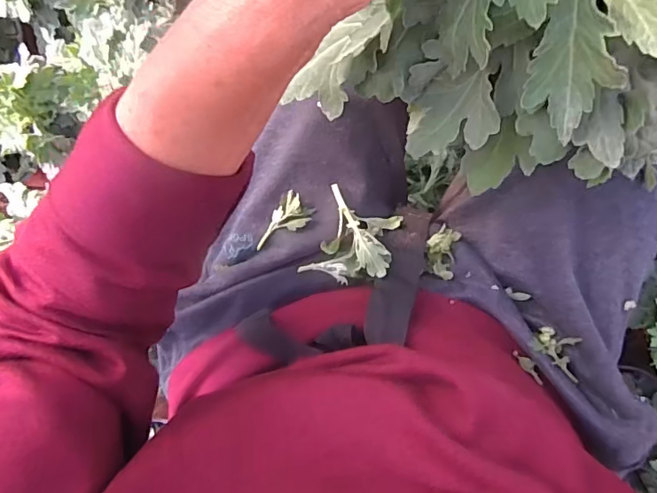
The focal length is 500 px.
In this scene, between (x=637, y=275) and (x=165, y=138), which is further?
(x=637, y=275)

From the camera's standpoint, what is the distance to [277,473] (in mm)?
259

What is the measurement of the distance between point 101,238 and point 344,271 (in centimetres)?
20.4

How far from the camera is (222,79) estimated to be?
0.177 meters

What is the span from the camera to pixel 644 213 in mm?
363

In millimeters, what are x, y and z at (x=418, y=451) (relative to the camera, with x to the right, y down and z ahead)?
(53, 120, 295)

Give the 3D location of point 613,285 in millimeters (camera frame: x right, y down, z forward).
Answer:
(211, 29, 377)

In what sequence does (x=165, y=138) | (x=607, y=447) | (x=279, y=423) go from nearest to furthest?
(x=165, y=138)
(x=279, y=423)
(x=607, y=447)

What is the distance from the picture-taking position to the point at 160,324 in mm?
308

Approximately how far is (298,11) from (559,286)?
293 millimetres

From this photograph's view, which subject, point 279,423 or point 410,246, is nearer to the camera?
point 279,423

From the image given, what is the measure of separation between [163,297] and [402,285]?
170mm

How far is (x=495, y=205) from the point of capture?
1.320 feet

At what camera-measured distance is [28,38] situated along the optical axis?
0.676 metres

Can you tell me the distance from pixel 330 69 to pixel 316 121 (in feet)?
0.365

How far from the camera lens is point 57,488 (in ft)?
0.701

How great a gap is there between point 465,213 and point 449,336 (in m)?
0.119

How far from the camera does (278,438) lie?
0.914ft

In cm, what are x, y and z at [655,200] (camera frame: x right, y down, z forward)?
(23.2, -3.2, 36.0)

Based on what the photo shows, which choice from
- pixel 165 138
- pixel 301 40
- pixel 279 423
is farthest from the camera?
pixel 279 423

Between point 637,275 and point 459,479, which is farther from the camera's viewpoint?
point 637,275

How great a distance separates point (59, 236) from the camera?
23.4 cm

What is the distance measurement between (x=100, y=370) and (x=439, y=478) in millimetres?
197
